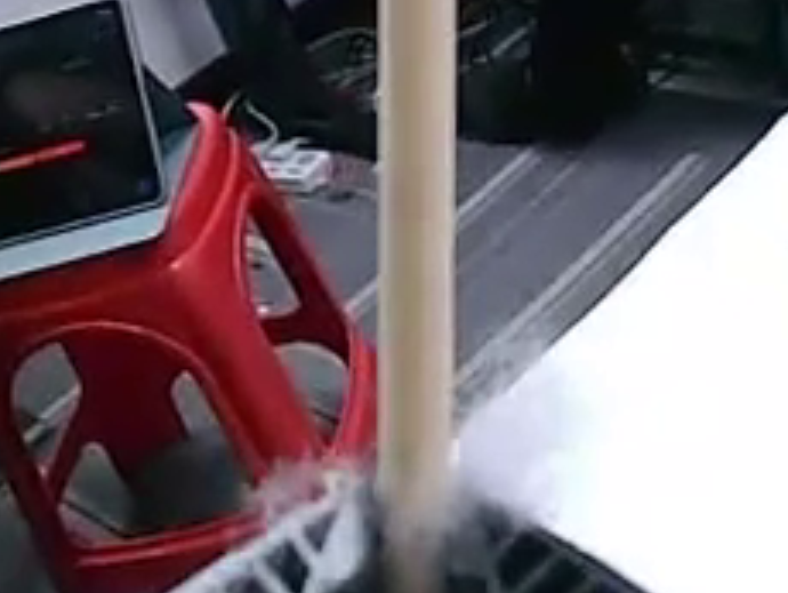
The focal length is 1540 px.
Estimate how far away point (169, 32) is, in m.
2.077
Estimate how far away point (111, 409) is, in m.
1.551
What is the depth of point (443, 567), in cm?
12.4
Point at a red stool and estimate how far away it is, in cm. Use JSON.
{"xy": [149, 317], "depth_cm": 125.5}
